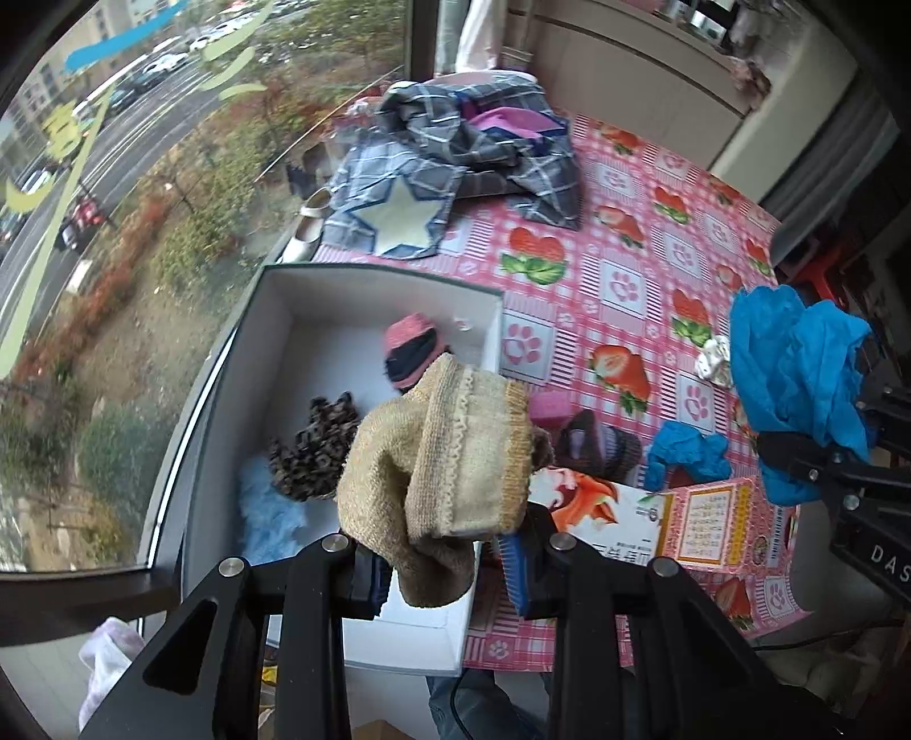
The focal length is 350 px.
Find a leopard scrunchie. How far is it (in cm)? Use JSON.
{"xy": [319, 449], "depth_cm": 26.7}
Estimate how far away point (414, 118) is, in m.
0.37
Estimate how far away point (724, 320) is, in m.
0.40
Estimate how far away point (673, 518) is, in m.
0.26
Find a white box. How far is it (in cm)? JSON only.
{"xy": [393, 284], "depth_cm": 27.6}
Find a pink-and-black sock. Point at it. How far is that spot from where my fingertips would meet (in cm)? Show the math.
Where the fingertips would meet: pixel (446, 479), depth ≈ 13.1 cm
Pink-and-black sock: pixel (412, 353), depth ≈ 28.6 cm
Forward = object depth − fingertip depth = 28.6 − 13.1 = 15.5 cm
Right of the fingertips ≈ -2.8 cm
Down from the fingertips ≈ -6.3 cm
Total distance = √(forward² + right² + down²) = √(15.5² + (-2.8)² + (-6.3)²) = 17.0 cm
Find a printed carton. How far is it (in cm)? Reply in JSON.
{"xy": [654, 518], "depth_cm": 24.8}
